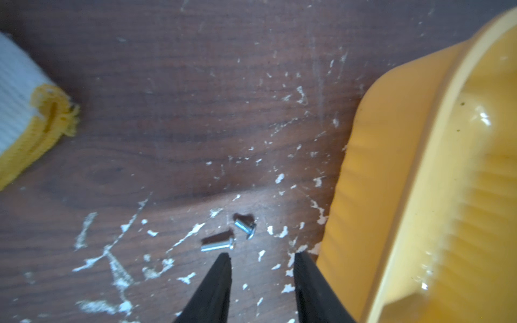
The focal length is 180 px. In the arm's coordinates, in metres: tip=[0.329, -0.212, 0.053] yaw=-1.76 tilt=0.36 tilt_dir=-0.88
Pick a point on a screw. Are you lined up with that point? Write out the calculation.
Screw: pixel (229, 243)
Where the gripper would land: (248, 224)
Offset right in the image ≈ -0.015 m
Offset up in the image ≈ -0.014 m
Image right, in the arm's axes = (cos(yaw), sin(yaw)) = (cos(-1.76), sin(-1.76)) = (-0.188, -0.982)
Image up, in the arm's axes = (-sin(yaw), cos(yaw)) = (0.982, -0.188)
Move = offset right × image right + offset up × image up = -0.015 × (-0.188, -0.982) + (-0.014) × (0.982, -0.188) = (-0.011, 0.017) m
New position = tip + move = (0.329, -0.212) + (-0.011, 0.017) = (0.318, -0.195) m
Length of the move = √((-0.011)² + 0.017²) = 0.02025 m
Lined up (within 0.02 m)? 0.02025 ≥ 0.02, so no
